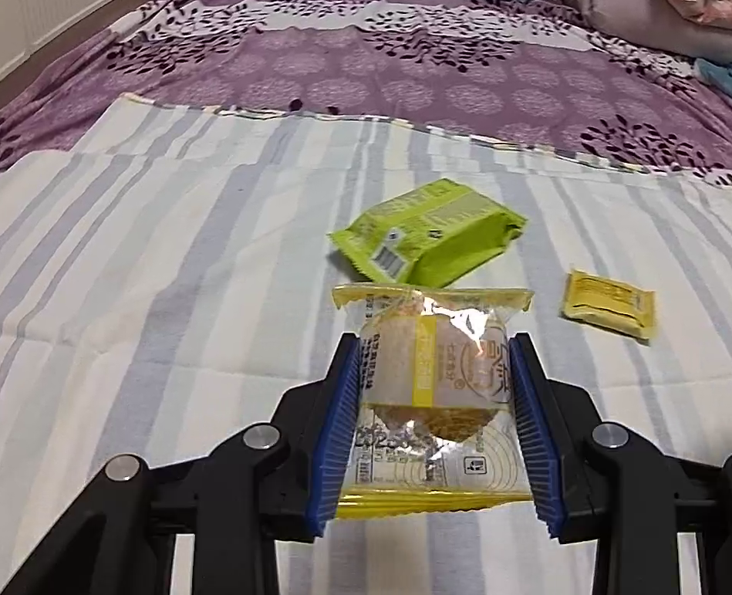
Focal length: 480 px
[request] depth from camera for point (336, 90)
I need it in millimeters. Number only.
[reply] 710
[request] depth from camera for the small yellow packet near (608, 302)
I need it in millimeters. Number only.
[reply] 319
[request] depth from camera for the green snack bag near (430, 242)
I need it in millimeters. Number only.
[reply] 327
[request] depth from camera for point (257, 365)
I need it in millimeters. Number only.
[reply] 296
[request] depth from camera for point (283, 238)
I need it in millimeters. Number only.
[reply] 383
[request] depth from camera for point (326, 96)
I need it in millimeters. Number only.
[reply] 696
